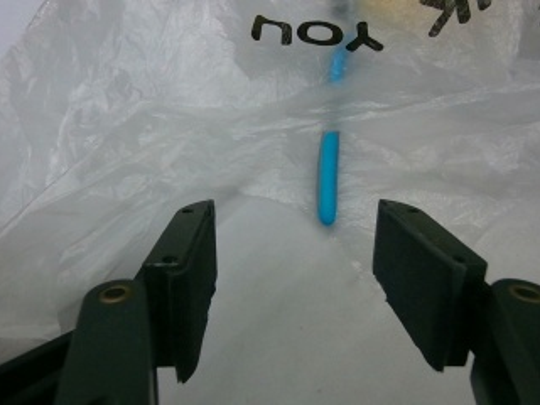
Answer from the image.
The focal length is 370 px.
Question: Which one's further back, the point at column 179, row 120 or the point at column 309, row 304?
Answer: point at column 179, row 120

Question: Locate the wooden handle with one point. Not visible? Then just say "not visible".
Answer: not visible

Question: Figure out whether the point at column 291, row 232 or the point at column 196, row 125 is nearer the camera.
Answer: point at column 291, row 232

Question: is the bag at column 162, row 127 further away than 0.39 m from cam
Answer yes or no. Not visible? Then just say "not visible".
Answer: no

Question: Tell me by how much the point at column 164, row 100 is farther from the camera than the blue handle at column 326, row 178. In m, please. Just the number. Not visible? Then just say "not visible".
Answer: 0.035

